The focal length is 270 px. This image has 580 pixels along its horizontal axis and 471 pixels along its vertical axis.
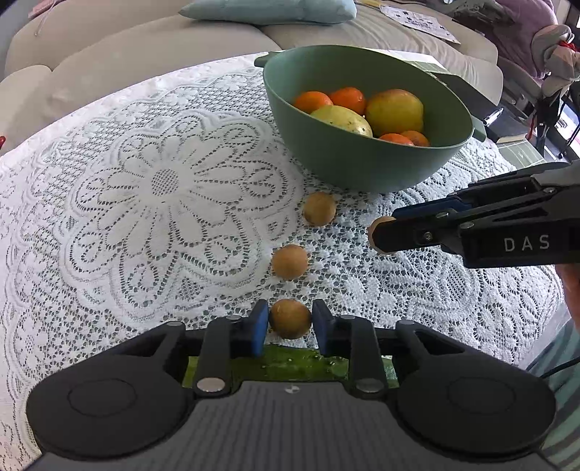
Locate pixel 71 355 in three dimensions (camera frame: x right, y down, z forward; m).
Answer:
(-0.172, 0.089, 0.144)

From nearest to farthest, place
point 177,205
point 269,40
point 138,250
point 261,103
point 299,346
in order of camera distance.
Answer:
1. point 299,346
2. point 138,250
3. point 177,205
4. point 261,103
5. point 269,40

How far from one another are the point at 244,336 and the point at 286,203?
14.3 cm

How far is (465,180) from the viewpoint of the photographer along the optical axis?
262mm

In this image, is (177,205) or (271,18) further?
(271,18)

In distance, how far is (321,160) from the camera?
0.197m

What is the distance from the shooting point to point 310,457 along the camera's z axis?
0.038m

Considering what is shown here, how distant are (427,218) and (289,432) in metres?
0.118

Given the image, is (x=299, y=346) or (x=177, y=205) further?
(x=177, y=205)

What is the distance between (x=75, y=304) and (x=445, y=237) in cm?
26.0

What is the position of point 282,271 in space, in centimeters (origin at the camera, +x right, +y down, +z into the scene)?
(-0.6, 2.0, 18.1)

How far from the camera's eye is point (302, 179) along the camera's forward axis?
0.241 metres

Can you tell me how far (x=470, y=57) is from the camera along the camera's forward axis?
26.51 inches

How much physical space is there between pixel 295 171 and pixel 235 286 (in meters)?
0.121

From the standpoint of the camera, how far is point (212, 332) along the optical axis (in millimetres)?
93

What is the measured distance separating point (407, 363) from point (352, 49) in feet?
1.032

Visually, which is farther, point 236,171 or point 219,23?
point 219,23

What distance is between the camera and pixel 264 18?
19.95 inches

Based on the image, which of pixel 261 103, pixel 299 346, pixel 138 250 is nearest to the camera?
pixel 299 346

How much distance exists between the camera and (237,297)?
183mm

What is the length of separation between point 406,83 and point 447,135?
0.282ft

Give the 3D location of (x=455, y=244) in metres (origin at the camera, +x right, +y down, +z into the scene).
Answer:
(0.073, 0.001, 0.104)

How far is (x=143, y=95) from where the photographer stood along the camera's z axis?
32.4 centimetres
